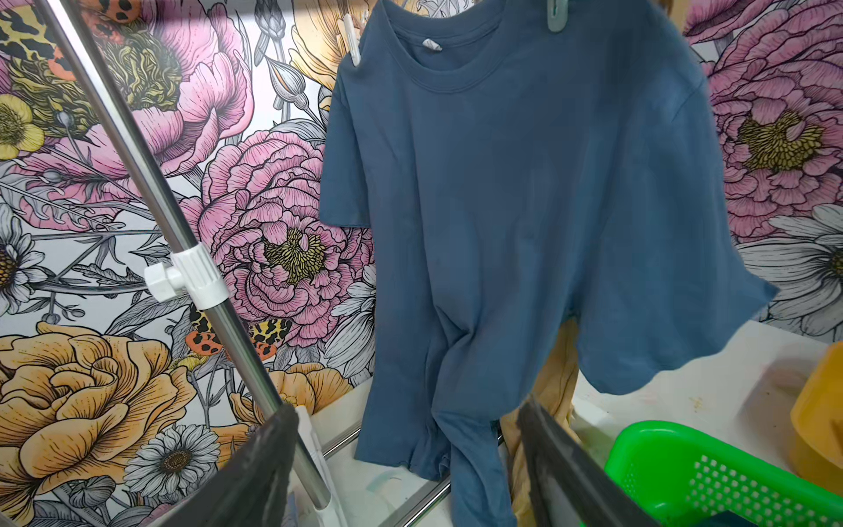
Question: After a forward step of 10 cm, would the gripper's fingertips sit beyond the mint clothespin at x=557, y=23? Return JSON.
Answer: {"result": false}

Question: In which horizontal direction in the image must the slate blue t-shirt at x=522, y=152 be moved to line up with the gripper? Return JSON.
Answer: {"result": "left"}

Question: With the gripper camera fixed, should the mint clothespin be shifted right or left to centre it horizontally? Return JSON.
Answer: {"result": "left"}

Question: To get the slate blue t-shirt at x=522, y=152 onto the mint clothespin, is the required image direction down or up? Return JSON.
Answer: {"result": "up"}

